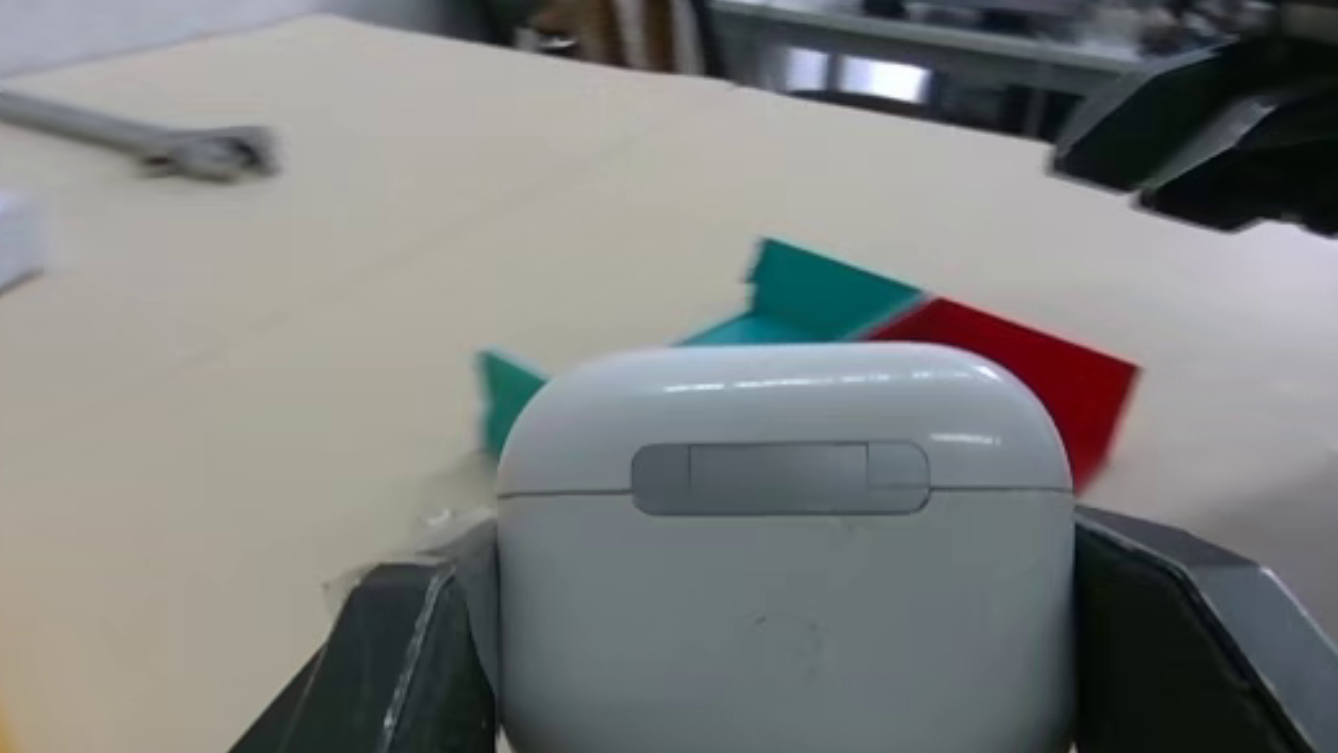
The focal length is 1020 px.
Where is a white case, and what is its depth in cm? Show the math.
Pixel: (782, 589)
Edges: (501, 594), (1071, 594)
Size in the image = 1071 - 501 = 570 px
Physical size ≈ 5.0 cm
Distance = focal length × physical size / size in the image = 1020 × 5.0 / 570 = 8.9 cm
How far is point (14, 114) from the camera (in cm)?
63.8
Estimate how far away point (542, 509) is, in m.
0.091
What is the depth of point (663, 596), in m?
0.088
